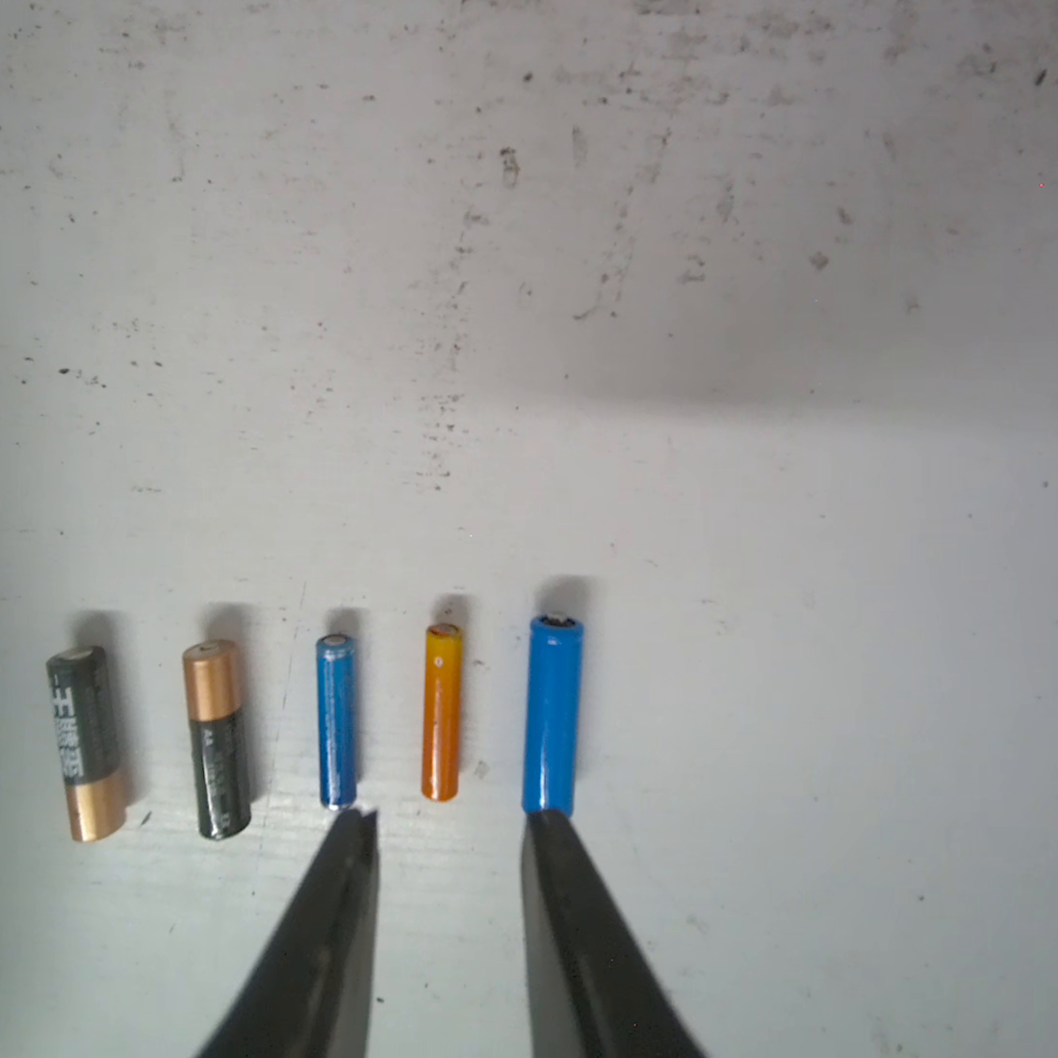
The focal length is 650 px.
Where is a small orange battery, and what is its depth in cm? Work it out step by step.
Position in the image: (443, 638)
Edge pixels: (440, 801), (445, 624)
Size in pixels = sqrt((445 - 440)^2 + (801 - 624)^2) = 177 px
Real size: about 4.6 cm
Depth = focal length * real size / size in pixels = 650 * 4.6 / 177 = 16.9 cm
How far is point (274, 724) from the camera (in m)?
0.184
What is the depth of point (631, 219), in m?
0.165
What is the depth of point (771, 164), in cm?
16.2
